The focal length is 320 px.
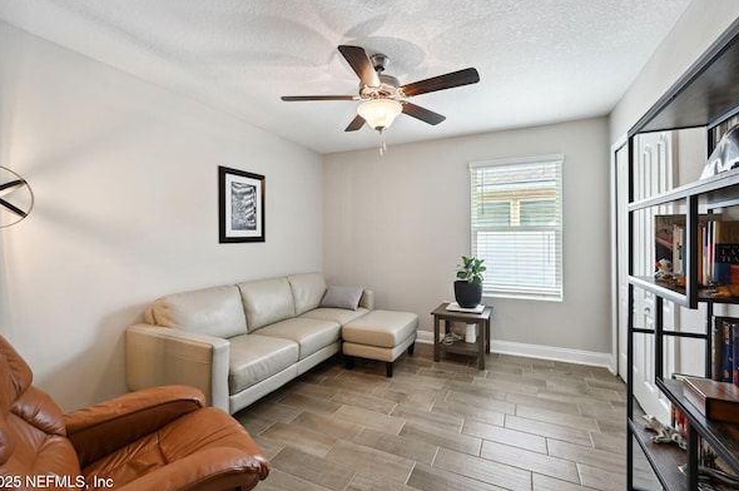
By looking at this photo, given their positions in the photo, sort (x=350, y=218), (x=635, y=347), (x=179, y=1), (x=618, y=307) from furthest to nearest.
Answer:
1. (x=350, y=218)
2. (x=618, y=307)
3. (x=635, y=347)
4. (x=179, y=1)

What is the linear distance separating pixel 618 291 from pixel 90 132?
4.62m

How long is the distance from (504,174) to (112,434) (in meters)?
3.95

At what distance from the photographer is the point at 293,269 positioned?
432cm

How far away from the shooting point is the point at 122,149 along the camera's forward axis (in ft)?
8.16

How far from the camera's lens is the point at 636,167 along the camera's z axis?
253 centimetres

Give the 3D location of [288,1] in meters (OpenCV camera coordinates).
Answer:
(-0.43, -1.29, 1.70)

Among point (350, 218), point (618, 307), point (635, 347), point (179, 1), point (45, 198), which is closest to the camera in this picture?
point (179, 1)

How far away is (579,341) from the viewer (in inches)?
137

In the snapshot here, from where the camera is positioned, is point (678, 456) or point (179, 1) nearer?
point (678, 456)

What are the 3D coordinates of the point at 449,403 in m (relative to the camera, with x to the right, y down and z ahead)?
(0.67, 1.32, 2.71)

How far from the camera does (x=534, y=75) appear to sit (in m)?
2.47

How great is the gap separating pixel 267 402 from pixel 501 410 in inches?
76.2

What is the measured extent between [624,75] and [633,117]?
0.33 meters

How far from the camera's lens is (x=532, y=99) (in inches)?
114

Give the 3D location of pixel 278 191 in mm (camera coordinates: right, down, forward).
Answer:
(-1127, -682, 4051)

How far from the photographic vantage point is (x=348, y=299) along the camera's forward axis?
405 cm

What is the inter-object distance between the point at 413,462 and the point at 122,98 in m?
3.30

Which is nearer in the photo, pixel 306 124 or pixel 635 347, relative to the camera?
pixel 635 347

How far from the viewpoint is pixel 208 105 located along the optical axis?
3.11 m

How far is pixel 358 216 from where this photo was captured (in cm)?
462

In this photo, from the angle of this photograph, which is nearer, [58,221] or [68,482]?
[68,482]

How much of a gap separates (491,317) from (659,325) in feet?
8.06
